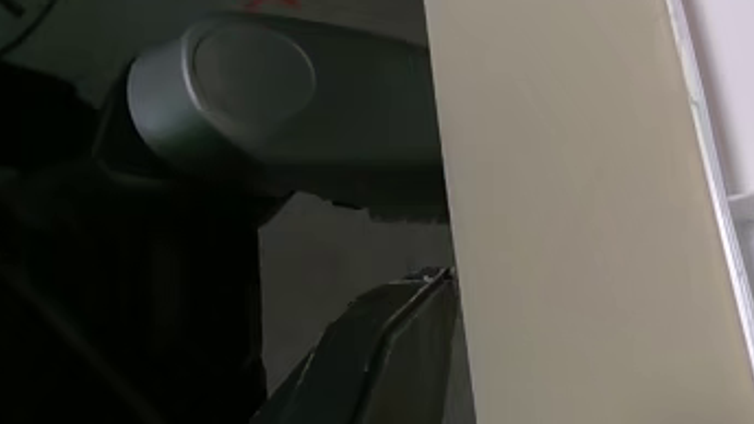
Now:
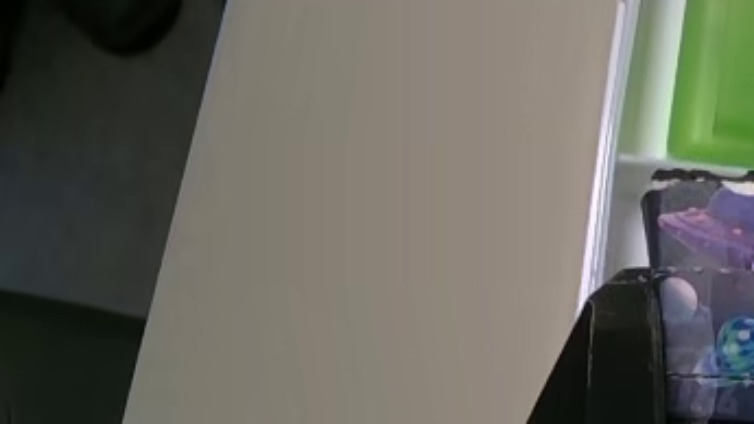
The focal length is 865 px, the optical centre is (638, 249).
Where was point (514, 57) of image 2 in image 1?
[638, 162]
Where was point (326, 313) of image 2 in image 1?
[582, 361]
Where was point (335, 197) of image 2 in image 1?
[560, 289]
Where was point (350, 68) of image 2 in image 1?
[540, 207]
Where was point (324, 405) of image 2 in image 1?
[601, 417]
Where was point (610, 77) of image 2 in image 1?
[704, 151]
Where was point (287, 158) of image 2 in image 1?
[522, 276]
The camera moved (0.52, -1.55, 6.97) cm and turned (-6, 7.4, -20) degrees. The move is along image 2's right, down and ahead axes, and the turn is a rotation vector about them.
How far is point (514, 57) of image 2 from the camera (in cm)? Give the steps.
In image 1: (638, 162)
Lens distortion: small
With the camera's turn undone = (638, 162) rotated by (6, -7.4, 20) degrees = (573, 56)
Disparity in x = 573 - 514 = 59 px
Pixels from centre = 573 - 638 = -65 px
Depth = (focal length * move right - pixels from centre * move ahead) / disparity = (865 * 0.52 - (-65) * 6.97) / 59 = (449.8 - (-453.05)) / 59 = 902.85 / 59 = 15.3 cm
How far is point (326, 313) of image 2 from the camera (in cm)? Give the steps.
In image 1: (582, 361)
Lens distortion: small
With the camera's turn undone = (582, 361) rotated by (6, -7.4, 20) degrees = (451, 227)
Disparity in x = 451 - 326 = 125 px
Pixels from centre = 451 - 638 = -187 px
Depth = (focal length * move right - pixels from centre * move ahead) / disparity = (865 * 0.52 - (-187) * 6.97) / 125 = (449.8 - (-1303.39)) / 125 = 1753.19 / 125 = 14.0 cm
